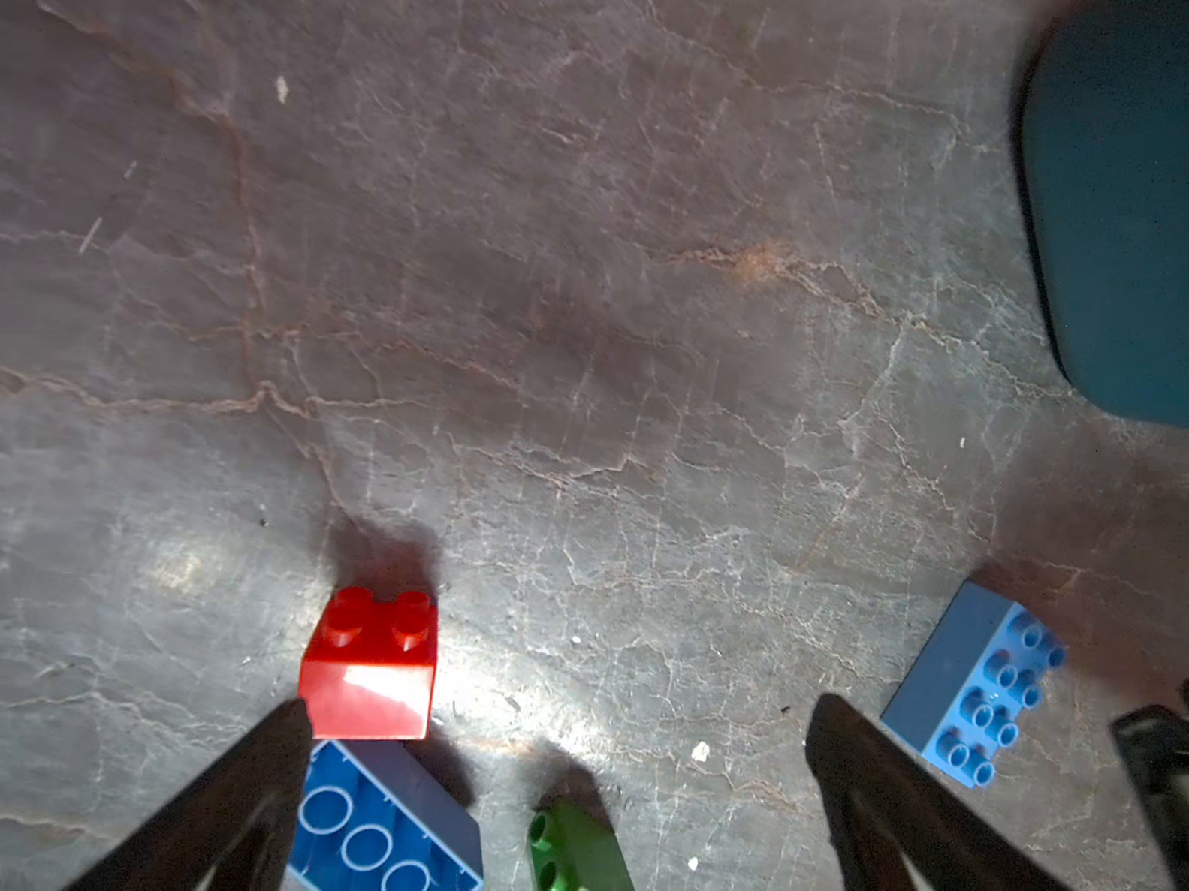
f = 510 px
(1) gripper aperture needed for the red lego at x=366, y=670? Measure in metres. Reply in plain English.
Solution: A gripper closing on the red lego at x=366, y=670 needs an opening of about 0.031m.
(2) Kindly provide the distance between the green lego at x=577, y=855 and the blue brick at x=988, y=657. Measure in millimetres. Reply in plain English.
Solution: The 3D distance between the green lego at x=577, y=855 and the blue brick at x=988, y=657 comes to 162mm.
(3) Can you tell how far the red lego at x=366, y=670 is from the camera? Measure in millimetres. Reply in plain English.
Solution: The red lego at x=366, y=670 is at a depth of 123mm.
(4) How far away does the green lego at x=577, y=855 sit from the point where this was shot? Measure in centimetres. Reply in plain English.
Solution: From the viewpoint of this photo, the green lego at x=577, y=855 is 15.6cm away.
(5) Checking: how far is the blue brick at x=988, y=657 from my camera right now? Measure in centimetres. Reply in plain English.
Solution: From the viewpoint of this photo, the blue brick at x=988, y=657 is 18.7cm away.
